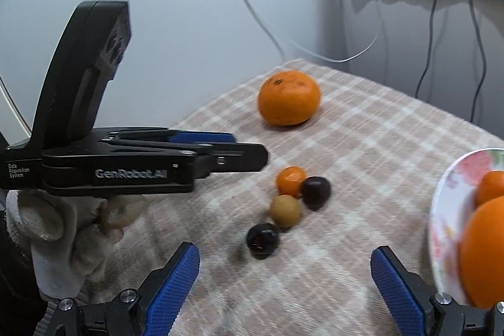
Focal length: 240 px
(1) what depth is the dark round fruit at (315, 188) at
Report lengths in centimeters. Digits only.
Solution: 18.8
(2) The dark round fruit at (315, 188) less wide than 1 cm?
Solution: no
